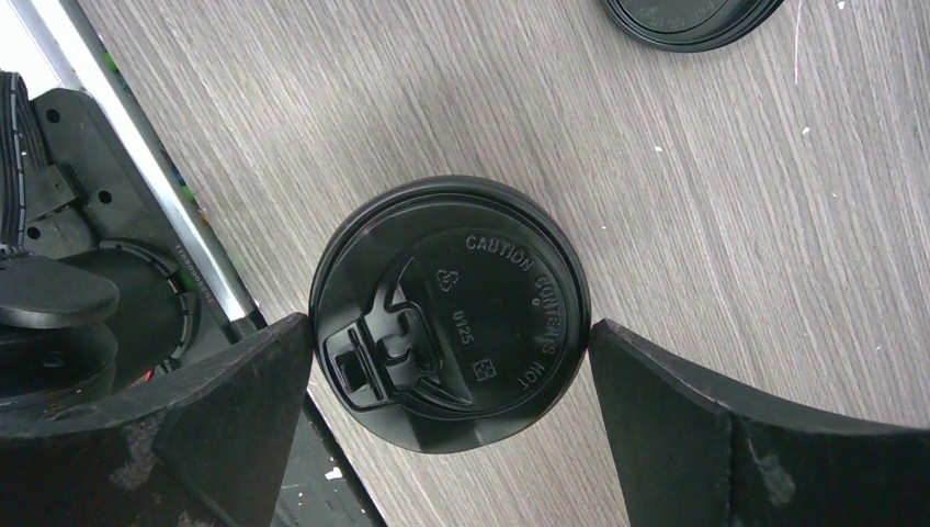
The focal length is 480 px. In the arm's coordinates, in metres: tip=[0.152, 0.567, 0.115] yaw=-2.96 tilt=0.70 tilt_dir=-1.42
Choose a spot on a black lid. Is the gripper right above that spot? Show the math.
Black lid: pixel (450, 304)
Going straight down, the gripper lands at: (449, 326)
Offset right in the picture: about 0.000 m
Offset up in the picture: about 0.010 m
Picture right, in the arm's axes = (cos(yaw), sin(yaw)) = (cos(-2.96), sin(-2.96)) = (-0.984, -0.181)
Picture up, in the arm's axes = (-sin(yaw), cos(yaw)) = (0.181, -0.984)
Move = offset right * picture right + offset up * picture up = 0.000 * (-0.984, -0.181) + 0.010 * (0.181, -0.984) = (0.002, -0.010) m
Target = tip + move = (0.152, 0.567) + (0.002, -0.010) = (0.154, 0.557) m
Length of the move = sqrt(0.002^2 + (-0.010)^2) = 0.010 m
Lined up (within 0.02 m)? 0.010 < 0.02, so yes
